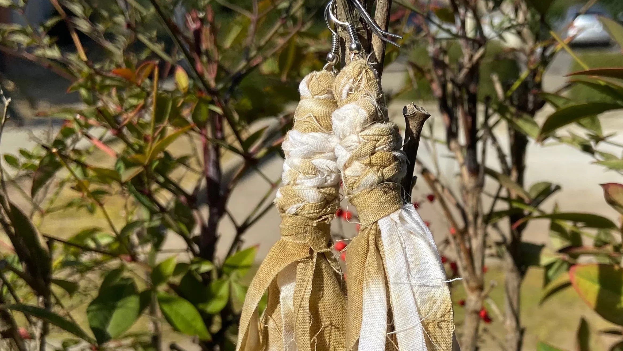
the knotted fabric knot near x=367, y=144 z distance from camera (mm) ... 253
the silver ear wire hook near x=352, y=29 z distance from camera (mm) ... 262
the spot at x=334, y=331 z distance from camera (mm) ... 272
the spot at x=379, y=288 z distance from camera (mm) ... 252
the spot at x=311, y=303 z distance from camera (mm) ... 270
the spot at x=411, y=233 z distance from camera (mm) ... 257
